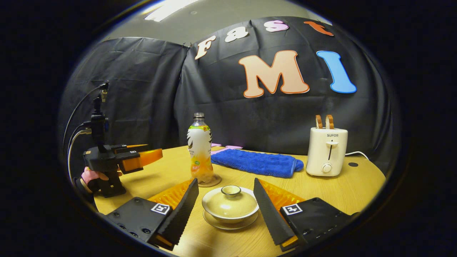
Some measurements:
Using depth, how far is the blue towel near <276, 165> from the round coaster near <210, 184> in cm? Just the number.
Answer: 24
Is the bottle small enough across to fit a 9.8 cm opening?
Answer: Yes.
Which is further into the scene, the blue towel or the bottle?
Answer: blue towel
